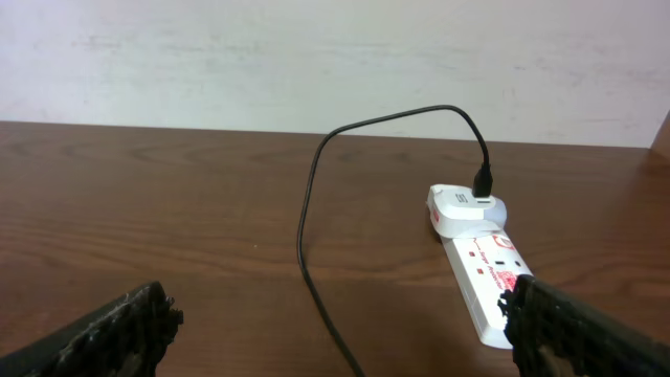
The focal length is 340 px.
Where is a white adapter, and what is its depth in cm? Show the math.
Position in the image: (468, 218)
Edge pixels: (454, 274), (515, 249)
Apparent span = √((515 - 454)² + (274 - 249)²) = 66 px
Real span ≈ 6.1 cm
Distance from the camera = focal length · real span / apparent span = 340 · 6.1 / 66 = 31.4 cm
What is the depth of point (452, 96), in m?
0.57
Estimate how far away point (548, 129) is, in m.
0.60
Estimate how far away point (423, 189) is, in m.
0.46
